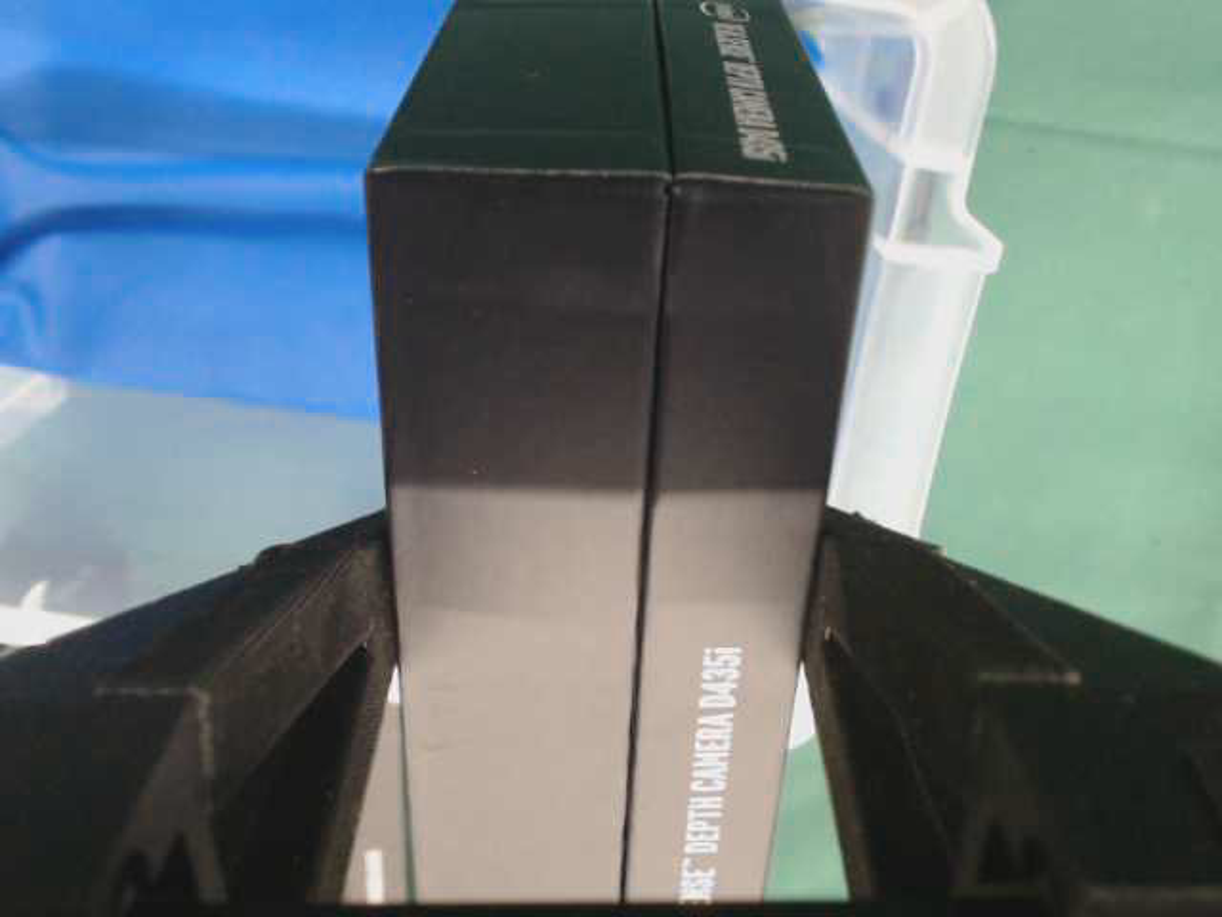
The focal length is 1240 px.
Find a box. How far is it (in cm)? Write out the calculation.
Pixel: (611, 383)
Edge pixels: (384, 451), (833, 451)
Span in the image = 833 - 384 = 449 px
Physical span ≈ 4.5 cm
Distance from the camera = focal length * physical span / span in the image = 1240 * 4.5 / 449 = 12.4 cm
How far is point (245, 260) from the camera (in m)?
0.41
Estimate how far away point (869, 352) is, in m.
0.27
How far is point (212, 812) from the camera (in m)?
0.10
